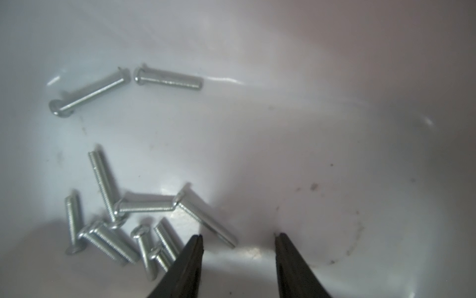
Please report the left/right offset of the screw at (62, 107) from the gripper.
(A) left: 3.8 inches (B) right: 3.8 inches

A

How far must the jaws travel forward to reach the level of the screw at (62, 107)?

1.1 inches

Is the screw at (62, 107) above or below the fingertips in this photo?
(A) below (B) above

B

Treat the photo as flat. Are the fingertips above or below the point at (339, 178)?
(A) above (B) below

B

